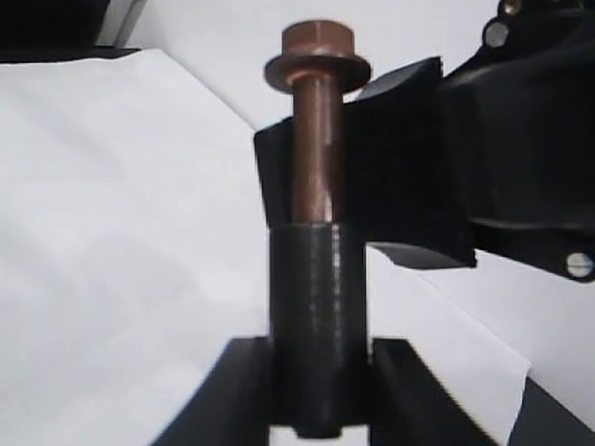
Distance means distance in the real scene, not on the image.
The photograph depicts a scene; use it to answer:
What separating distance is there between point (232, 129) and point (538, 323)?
41.5cm

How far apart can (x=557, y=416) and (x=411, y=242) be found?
665 millimetres

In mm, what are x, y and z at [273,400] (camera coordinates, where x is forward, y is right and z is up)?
(116, -4, -29)

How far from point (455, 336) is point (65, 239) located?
42.1 cm

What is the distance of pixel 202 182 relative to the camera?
2.375 ft

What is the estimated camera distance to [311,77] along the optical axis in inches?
5.24

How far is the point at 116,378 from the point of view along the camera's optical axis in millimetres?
477

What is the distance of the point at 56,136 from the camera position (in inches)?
25.46

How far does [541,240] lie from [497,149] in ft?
0.08

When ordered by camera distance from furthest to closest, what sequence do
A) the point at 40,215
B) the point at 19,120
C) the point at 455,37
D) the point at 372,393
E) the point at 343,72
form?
the point at 455,37
the point at 19,120
the point at 40,215
the point at 343,72
the point at 372,393

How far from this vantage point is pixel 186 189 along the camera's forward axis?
27.48 inches

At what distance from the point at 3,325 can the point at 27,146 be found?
205mm

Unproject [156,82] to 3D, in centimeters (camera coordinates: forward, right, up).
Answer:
(83.3, -16.6, 16.7)

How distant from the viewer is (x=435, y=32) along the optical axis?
73.2 centimetres

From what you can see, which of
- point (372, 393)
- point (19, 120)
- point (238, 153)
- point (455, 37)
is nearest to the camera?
point (372, 393)

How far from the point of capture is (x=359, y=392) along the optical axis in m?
0.12

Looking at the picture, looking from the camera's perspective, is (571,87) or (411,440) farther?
(571,87)

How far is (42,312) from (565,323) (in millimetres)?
540

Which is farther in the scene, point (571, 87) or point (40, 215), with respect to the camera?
point (40, 215)

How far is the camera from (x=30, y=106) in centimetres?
66.1

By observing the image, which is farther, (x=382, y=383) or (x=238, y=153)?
(x=238, y=153)

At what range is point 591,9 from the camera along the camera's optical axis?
6.37 inches

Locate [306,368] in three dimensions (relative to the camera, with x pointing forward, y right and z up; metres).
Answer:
(0.116, 0.002, -0.024)
